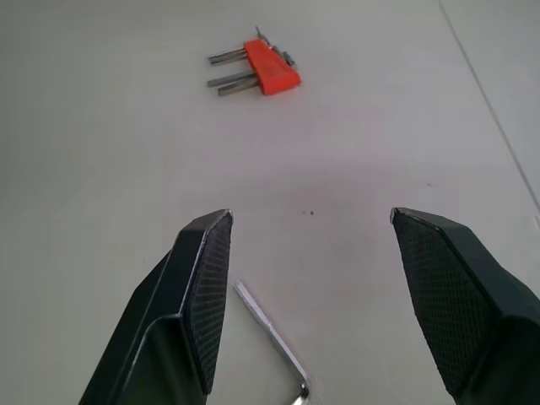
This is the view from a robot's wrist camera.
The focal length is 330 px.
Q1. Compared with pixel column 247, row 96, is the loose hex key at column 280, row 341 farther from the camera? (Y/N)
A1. N

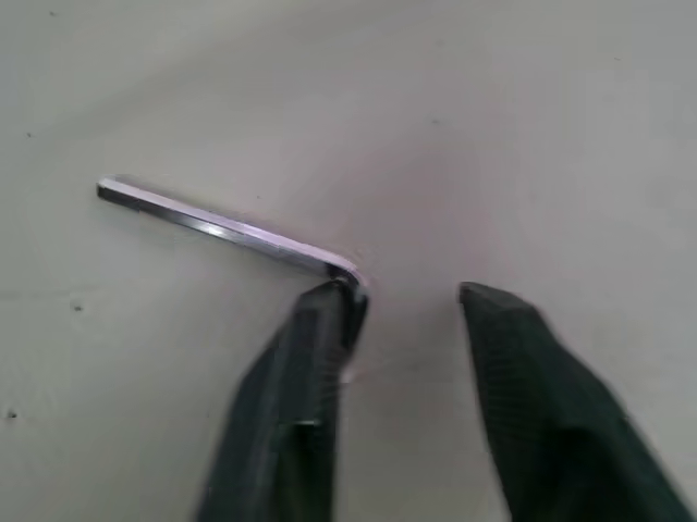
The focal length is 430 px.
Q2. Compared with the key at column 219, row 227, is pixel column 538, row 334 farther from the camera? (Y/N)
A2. N

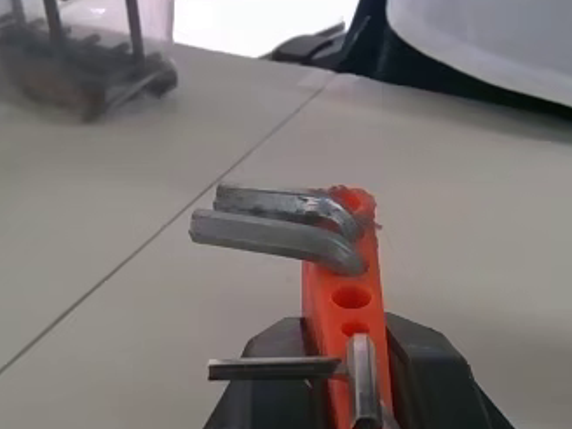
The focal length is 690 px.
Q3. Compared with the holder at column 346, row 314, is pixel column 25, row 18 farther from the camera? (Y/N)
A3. Y

